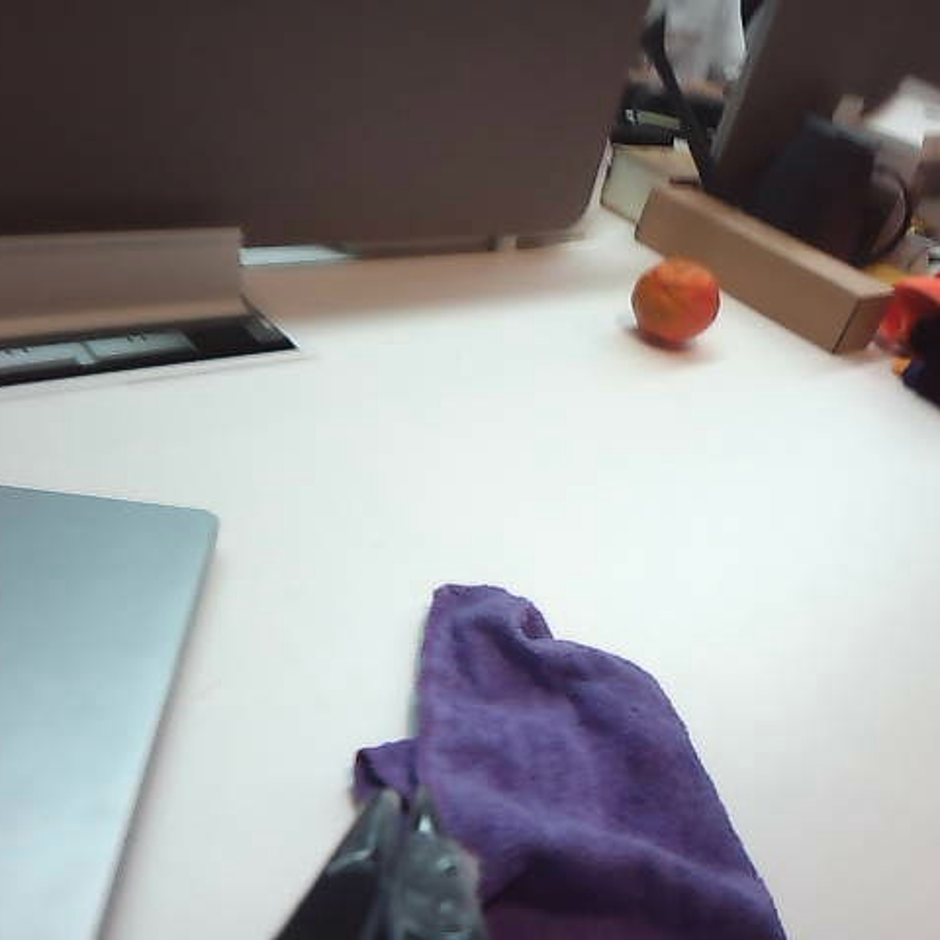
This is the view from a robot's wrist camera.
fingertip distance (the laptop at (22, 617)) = 344 millimetres
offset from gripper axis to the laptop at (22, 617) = 192 millimetres to the left, 160 millimetres down
